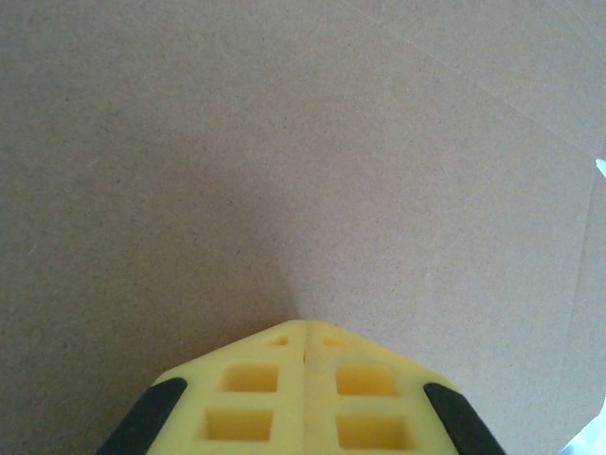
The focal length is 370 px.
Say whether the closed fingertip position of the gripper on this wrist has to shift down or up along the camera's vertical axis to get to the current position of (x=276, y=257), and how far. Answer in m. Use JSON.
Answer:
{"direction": "up", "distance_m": 0.022}

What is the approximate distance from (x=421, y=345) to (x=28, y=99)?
0.12 m

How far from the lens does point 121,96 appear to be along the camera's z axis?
0.227ft

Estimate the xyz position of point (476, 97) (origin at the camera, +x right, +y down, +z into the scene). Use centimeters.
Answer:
(6.2, -4.5, 13.0)

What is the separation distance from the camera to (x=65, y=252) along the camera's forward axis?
0.07 metres

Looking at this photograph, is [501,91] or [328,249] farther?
[501,91]

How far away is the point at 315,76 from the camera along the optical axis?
0.09m

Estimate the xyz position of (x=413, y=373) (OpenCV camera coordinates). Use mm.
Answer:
(20, 27, 67)

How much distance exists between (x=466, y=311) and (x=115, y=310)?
11.9 centimetres

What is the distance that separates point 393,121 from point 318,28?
34 millimetres

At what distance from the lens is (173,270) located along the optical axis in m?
0.08

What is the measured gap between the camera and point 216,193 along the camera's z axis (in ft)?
0.27

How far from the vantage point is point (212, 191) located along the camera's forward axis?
80mm

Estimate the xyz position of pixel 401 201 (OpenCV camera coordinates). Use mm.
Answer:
(30, -7, 113)

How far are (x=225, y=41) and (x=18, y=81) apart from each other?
39mm

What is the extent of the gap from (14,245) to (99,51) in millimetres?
37

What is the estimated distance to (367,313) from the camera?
110mm

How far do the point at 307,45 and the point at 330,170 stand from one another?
0.03 metres

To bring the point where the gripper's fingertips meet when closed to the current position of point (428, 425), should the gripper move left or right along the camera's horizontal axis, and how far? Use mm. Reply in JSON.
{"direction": "right", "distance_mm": 18}

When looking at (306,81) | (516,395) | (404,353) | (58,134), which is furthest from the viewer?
(516,395)

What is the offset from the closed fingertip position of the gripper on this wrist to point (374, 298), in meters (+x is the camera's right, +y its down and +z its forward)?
(0.021, -0.008, 0.016)

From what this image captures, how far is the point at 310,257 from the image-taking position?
9.6cm

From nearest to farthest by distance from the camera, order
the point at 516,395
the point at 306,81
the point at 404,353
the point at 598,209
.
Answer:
1. the point at 306,81
2. the point at 404,353
3. the point at 516,395
4. the point at 598,209

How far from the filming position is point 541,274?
16.9 centimetres

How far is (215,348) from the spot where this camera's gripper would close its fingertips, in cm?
2.3

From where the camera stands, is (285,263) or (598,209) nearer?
(285,263)

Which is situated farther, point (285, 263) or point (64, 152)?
point (285, 263)
